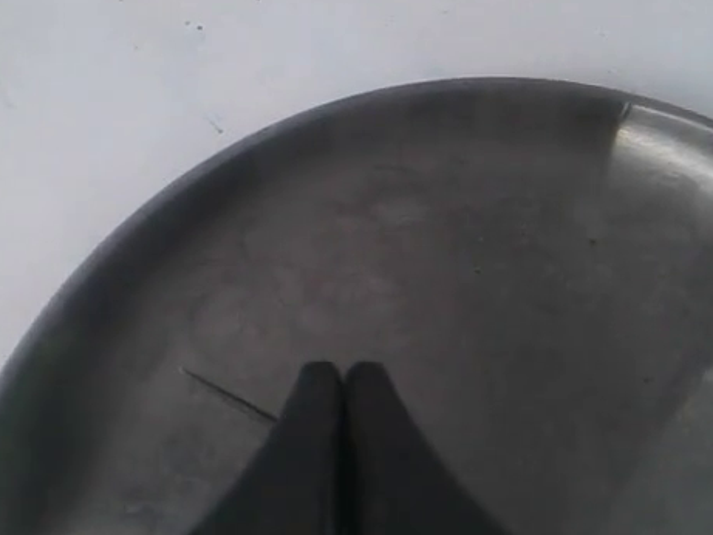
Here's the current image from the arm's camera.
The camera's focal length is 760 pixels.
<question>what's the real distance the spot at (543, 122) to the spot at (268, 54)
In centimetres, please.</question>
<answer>About 8 centimetres.</answer>
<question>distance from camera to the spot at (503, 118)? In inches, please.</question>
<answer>About 8 inches.</answer>
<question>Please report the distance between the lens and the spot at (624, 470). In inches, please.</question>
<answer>About 7 inches.</answer>
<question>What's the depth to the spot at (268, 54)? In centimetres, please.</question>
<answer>About 22 centimetres.</answer>
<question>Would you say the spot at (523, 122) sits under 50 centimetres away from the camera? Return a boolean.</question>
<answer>True</answer>
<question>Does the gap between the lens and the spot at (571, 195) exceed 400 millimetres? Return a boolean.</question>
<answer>False</answer>
